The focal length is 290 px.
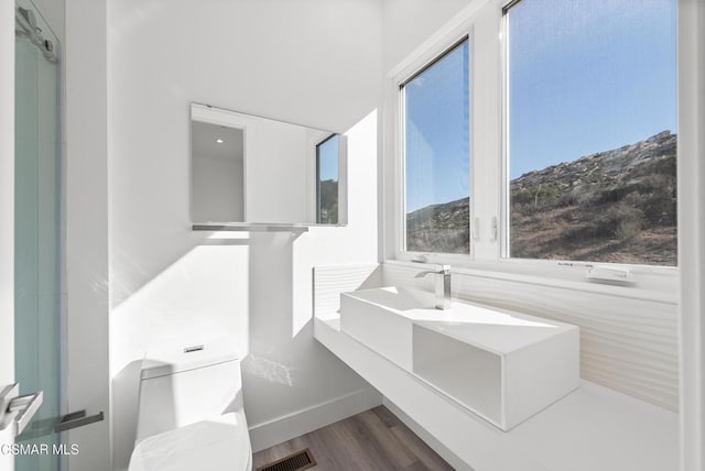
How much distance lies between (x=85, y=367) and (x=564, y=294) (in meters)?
1.88

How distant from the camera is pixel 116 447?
128 centimetres

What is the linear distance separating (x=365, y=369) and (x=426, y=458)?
70 cm

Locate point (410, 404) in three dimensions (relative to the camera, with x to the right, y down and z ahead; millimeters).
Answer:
(204, 598, 1040)

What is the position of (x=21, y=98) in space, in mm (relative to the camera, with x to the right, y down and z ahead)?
(-860, -356, 765)

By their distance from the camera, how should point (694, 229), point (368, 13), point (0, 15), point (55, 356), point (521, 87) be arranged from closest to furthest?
point (694, 229) < point (0, 15) < point (55, 356) < point (521, 87) < point (368, 13)

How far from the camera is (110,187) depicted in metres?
1.27

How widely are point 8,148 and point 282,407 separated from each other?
1.60 m

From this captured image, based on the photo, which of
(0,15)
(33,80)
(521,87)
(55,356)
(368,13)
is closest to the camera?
(0,15)

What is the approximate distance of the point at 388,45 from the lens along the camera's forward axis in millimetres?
2004

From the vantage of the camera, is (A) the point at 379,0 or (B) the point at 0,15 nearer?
(B) the point at 0,15

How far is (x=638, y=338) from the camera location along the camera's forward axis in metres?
0.89

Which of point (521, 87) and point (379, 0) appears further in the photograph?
point (379, 0)

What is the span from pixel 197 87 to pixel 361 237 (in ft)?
4.00

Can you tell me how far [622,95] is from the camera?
1.00 metres

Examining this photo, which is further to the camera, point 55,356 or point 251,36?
point 251,36

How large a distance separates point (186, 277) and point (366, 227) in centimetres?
108

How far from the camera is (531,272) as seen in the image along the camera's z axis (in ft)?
4.11

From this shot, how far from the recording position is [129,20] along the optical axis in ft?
4.36

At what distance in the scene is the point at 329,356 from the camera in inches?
72.6

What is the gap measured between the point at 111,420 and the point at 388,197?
72.7 inches

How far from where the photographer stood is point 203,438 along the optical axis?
1.12m

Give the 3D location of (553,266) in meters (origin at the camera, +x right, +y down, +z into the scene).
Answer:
(0.81, 0.13, 1.18)
